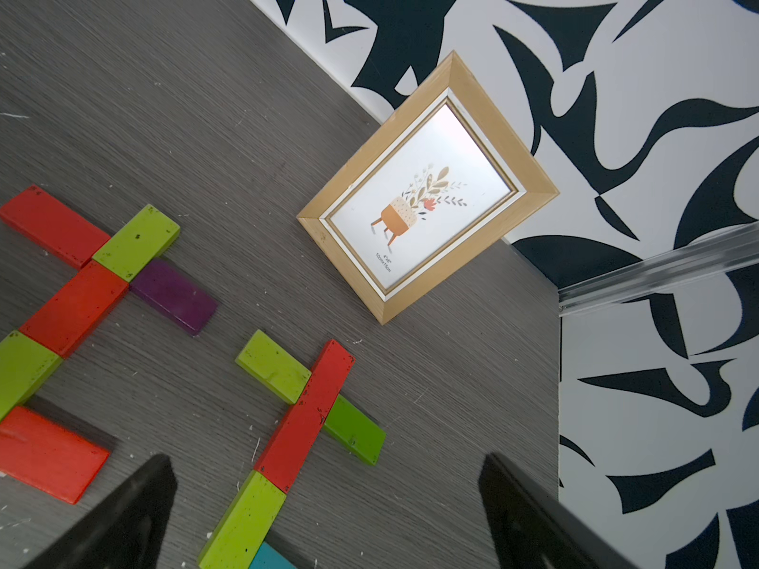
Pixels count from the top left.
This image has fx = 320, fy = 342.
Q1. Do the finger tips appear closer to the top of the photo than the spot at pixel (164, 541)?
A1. yes

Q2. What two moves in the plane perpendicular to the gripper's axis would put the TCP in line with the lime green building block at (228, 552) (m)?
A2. left: 0.070 m, then down: 0.152 m

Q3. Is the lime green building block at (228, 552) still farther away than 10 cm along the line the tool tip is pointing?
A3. no

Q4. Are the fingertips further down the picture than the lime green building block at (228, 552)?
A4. no

